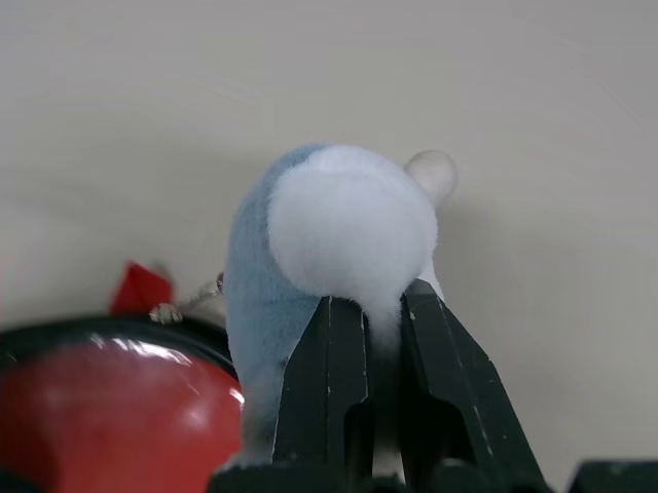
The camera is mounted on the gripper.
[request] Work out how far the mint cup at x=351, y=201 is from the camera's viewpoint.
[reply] Not visible
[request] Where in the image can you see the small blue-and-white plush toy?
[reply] x=334, y=247
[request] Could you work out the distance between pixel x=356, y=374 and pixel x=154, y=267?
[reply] ~145 millimeters
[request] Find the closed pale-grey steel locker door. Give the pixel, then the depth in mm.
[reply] Not in frame
